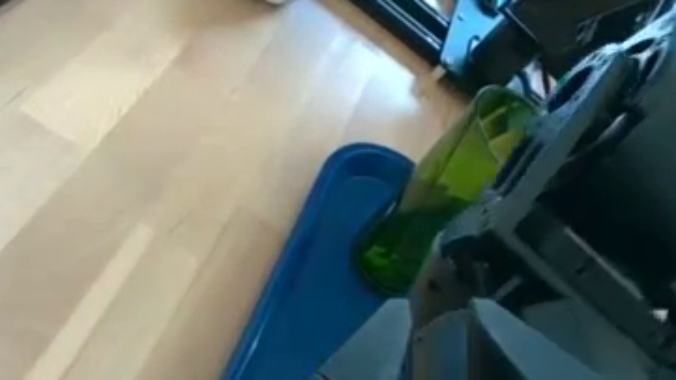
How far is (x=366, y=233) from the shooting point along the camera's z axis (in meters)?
0.448

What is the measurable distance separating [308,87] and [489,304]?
45.5 cm

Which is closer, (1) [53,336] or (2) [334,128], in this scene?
(1) [53,336]

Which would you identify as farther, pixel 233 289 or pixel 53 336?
pixel 233 289

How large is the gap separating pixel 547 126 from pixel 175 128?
1.036 ft

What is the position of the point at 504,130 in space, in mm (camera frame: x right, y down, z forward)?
(106, -38, 379)

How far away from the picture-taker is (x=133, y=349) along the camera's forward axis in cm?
33.4

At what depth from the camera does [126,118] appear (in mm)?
416

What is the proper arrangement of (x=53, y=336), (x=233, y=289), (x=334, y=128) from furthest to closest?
(x=334, y=128)
(x=233, y=289)
(x=53, y=336)

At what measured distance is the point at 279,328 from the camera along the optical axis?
15.16 inches

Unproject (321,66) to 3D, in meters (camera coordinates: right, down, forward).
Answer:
(-0.014, -0.113, 0.567)

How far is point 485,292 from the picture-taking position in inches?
6.12

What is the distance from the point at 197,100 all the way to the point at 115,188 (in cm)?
10.6

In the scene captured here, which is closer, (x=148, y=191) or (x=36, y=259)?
(x=36, y=259)

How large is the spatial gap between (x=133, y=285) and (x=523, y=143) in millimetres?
256

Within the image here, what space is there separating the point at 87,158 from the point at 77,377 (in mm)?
136

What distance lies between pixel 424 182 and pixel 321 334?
12.1 cm

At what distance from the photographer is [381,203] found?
500 mm

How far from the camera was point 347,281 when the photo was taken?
0.437 metres

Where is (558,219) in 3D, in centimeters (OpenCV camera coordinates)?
(6.4, 0.9, 17.0)

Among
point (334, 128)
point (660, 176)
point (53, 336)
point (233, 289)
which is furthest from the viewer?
point (334, 128)

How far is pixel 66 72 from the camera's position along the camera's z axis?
1.345 ft

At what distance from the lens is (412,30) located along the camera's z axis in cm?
66.2
